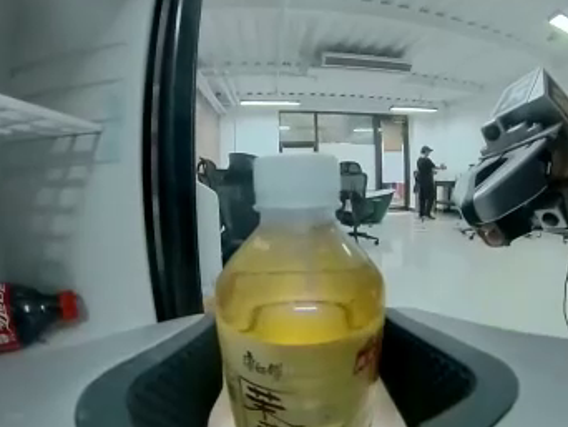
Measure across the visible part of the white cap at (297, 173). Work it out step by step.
True size ≈ 1.8 cm
Endpoints: (297, 155), (297, 208)
Apparent size = 208 − 155 = 53 px
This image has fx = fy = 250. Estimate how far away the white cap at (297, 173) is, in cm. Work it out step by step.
Distance from the camera = focal length × true size / apparent size = 250 × 1.8 / 53 = 8.5 cm
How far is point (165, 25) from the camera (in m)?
0.216
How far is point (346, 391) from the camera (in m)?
0.075
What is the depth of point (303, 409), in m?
0.072
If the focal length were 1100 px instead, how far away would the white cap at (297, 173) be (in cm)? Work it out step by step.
Distance from the camera = focal length × true size / apparent size = 1100 × 1.8 / 53 = 37.4 cm
